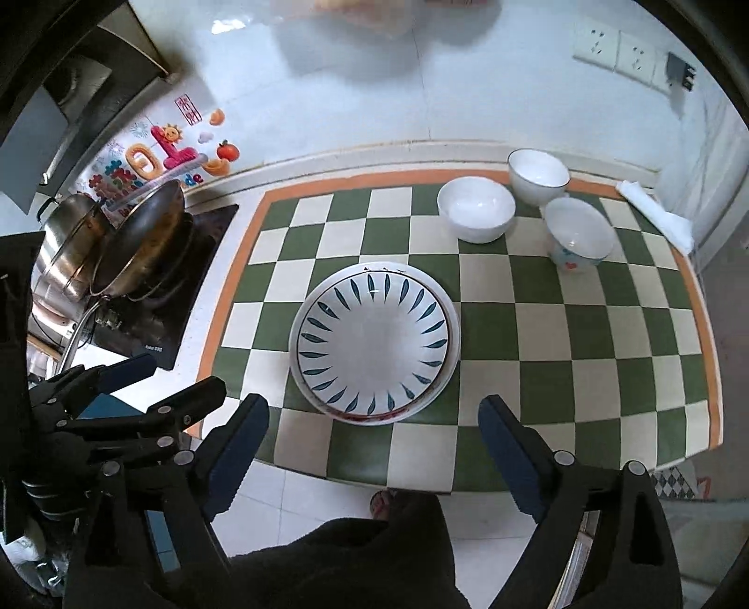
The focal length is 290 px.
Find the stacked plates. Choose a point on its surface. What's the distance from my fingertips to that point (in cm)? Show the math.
Where the fingertips would meet: at (375, 397), depth ≈ 12.9 cm
Stacked plates: at (375, 340), depth ≈ 34.9 cm
Ahead = object depth - fingertip depth = 34.9 - 12.9 = 22.0 cm
Right of the fingertips ≈ 0.1 cm
Down from the fingertips ≈ -0.9 cm
Straight-line distance = √(ahead² + right² + down²) = √(22.0² + 0.1² + (-0.9)²) = 22.0 cm
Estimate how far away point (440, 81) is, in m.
0.350
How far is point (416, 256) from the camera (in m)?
0.411
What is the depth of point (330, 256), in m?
0.445
